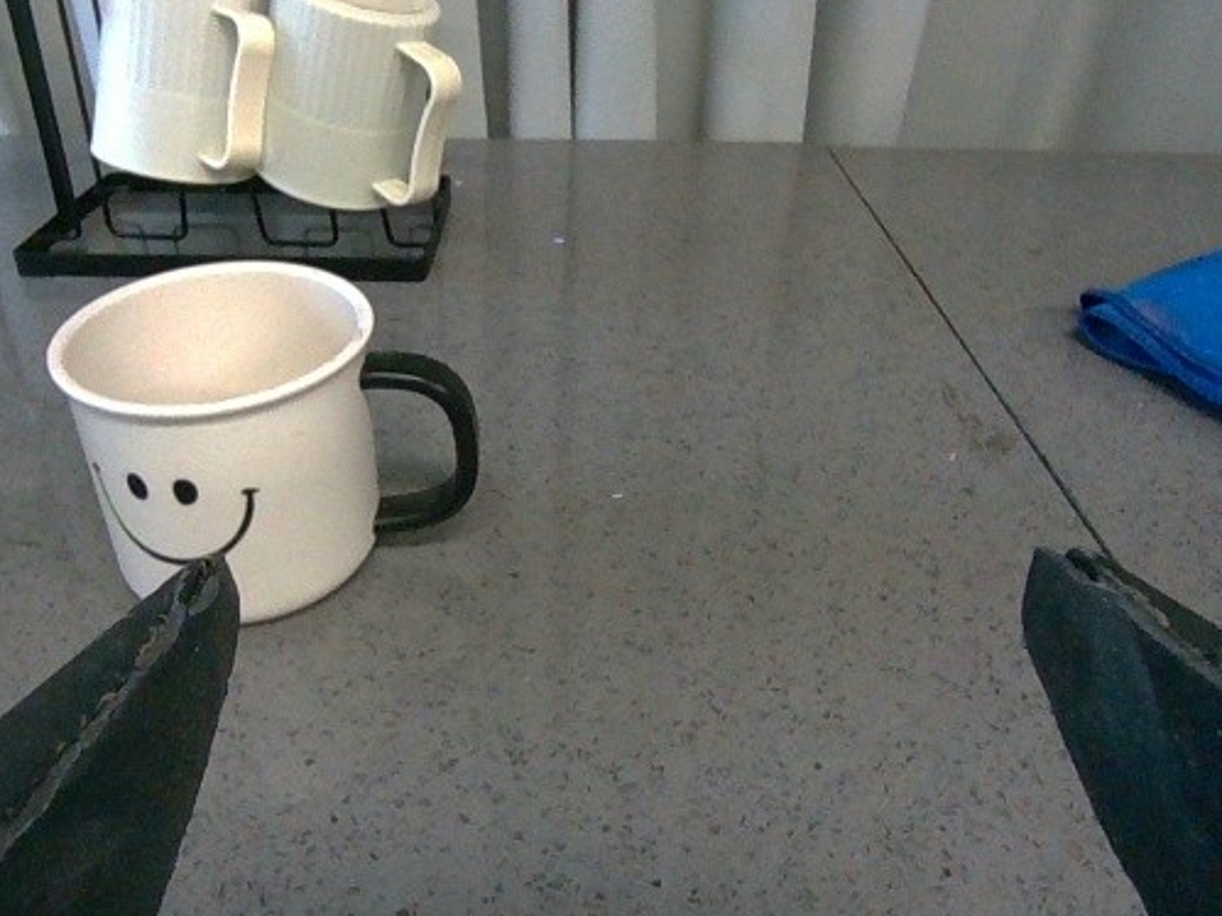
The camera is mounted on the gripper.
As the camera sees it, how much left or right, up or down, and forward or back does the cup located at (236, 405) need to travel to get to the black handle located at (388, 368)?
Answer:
3.5 cm to the right, 0.9 cm up and 4.0 cm forward
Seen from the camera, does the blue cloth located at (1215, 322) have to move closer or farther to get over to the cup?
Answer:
Closer
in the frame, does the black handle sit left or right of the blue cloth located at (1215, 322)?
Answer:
Left
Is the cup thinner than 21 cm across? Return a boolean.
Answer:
True
